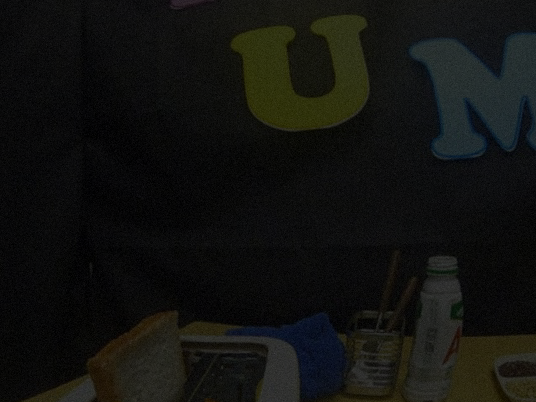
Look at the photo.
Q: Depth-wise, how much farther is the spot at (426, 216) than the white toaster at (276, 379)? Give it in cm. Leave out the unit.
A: 58.5
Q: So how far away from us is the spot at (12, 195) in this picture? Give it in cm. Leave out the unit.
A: 84.5
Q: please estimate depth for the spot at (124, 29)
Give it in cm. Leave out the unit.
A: 109.2
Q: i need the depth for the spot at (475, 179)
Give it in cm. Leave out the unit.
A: 76.3
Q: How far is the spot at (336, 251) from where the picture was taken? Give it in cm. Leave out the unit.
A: 84.8
